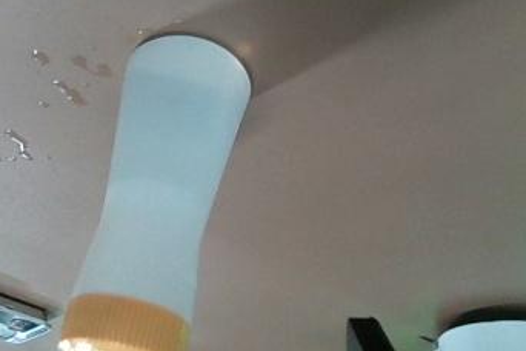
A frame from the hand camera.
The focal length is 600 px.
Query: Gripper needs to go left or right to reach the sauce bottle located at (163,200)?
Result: Left
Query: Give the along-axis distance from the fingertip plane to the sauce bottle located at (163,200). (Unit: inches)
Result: Roughly 4.0 inches
